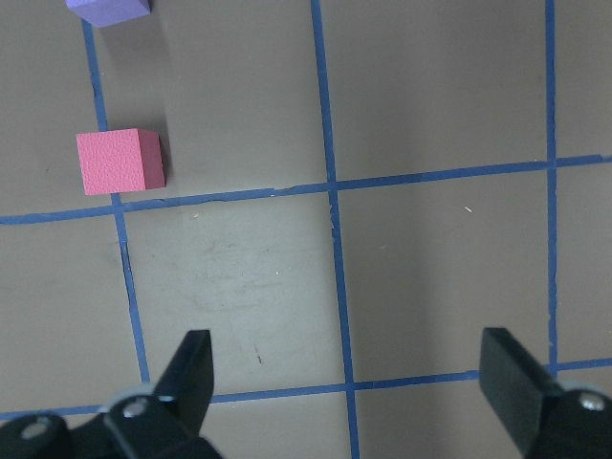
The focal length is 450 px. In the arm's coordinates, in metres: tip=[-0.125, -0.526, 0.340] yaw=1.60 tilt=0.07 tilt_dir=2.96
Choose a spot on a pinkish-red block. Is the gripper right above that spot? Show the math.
Pinkish-red block: pixel (120, 160)
Where the gripper would land: (327, 219)
Offset right in the image ≈ -0.199 m
Offset up in the image ≈ 0.068 m
Image right, in the arm's axes = (cos(yaw), sin(yaw)) = (cos(1.60), sin(1.60)) = (-0.029, 1.000)
Image up, in the arm's axes = (-sin(yaw), cos(yaw)) = (-1.000, -0.029)
Move = offset right · image right + offset up · image up = -0.199 · (-0.029, 1.000) + 0.068 · (-1.000, -0.029) = (-0.062, -0.201) m
Goal = tip + move = (-0.125, -0.526) + (-0.062, -0.201) = (-0.187, -0.727) m
Distance to move = √((-0.062)² + (-0.201)²) = 0.210 m
Lined up (within 0.02 m)? 0.210 ≥ 0.02, so no
